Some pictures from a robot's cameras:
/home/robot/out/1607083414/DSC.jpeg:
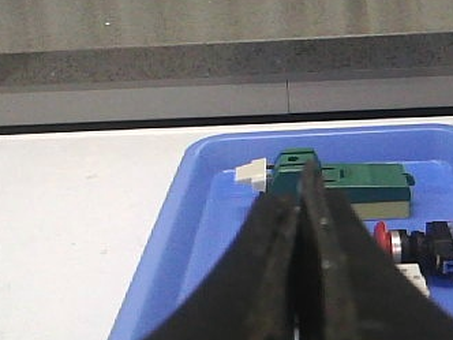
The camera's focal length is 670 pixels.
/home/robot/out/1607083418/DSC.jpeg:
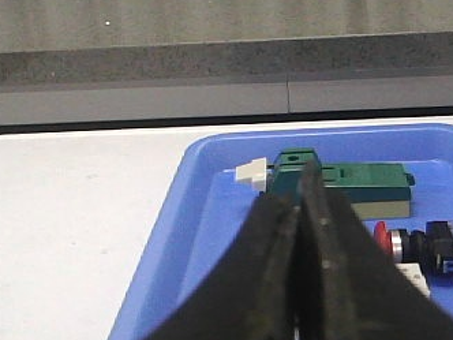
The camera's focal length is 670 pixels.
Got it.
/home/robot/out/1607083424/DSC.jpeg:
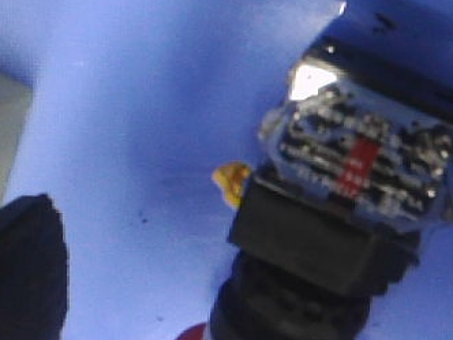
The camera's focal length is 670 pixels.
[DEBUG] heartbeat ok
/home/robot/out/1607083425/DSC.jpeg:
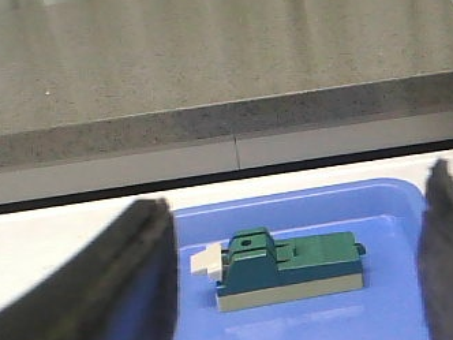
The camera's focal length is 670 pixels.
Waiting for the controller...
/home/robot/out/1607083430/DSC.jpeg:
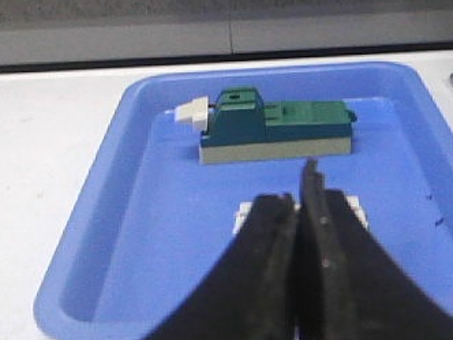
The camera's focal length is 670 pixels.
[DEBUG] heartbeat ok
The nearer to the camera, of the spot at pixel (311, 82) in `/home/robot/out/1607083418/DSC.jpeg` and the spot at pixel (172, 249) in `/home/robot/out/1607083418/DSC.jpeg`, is the spot at pixel (172, 249) in `/home/robot/out/1607083418/DSC.jpeg`.
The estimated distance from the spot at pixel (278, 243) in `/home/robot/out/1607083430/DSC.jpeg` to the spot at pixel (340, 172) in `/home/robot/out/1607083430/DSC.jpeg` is 0.411 m.
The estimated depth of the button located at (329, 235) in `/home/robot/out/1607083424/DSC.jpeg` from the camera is 0.120 m.
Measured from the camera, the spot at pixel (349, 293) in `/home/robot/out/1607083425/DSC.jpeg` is 0.554 m away.
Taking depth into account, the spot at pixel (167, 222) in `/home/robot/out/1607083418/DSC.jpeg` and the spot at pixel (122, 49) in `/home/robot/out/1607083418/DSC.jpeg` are 0.279 m apart.
